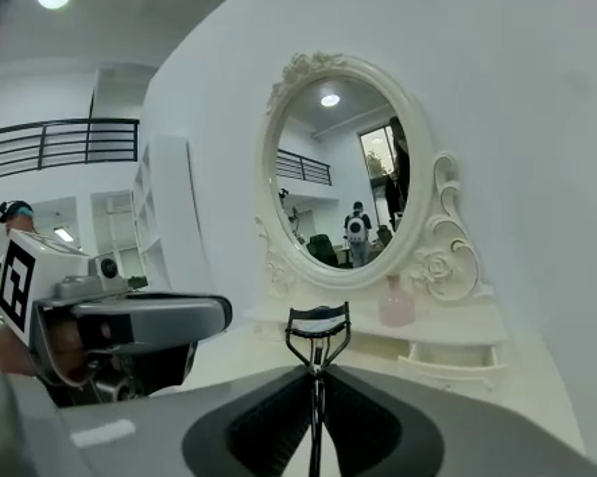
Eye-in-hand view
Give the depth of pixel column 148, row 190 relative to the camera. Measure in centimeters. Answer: 116.4
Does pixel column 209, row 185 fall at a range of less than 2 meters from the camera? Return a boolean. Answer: true
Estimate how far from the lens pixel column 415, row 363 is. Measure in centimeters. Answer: 25.0
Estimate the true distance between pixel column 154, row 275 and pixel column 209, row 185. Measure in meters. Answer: 1.063
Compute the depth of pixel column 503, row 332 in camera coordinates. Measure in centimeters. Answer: 22.6
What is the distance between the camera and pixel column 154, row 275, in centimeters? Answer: 156.7
